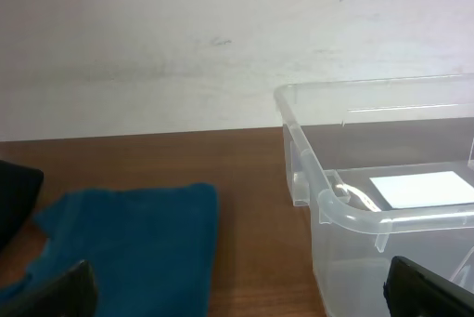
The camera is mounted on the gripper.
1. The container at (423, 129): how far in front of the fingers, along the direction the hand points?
Estimated 13.5 in.
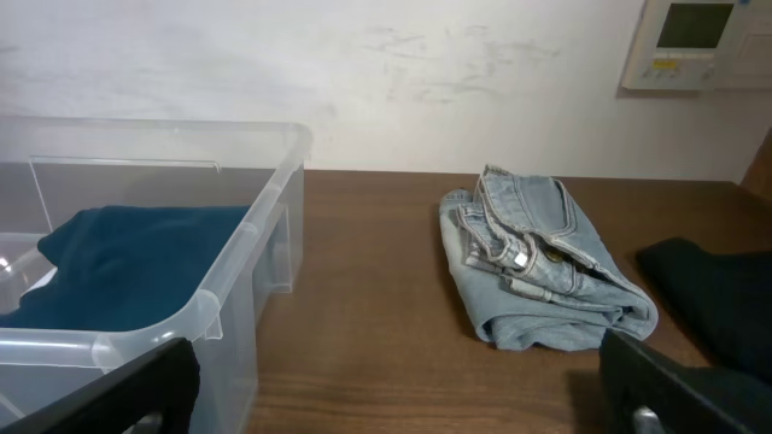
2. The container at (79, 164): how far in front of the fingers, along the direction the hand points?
Estimated 12.1 in.
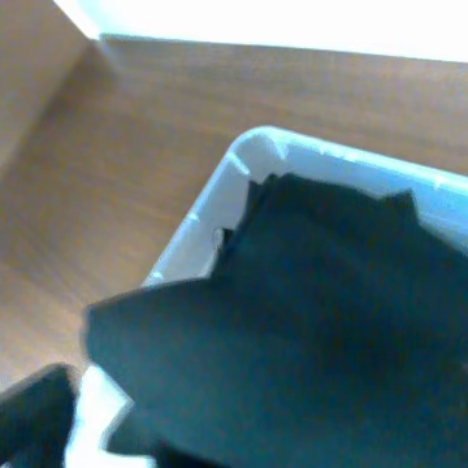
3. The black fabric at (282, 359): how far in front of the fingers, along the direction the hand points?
Estimated 3.4 in.
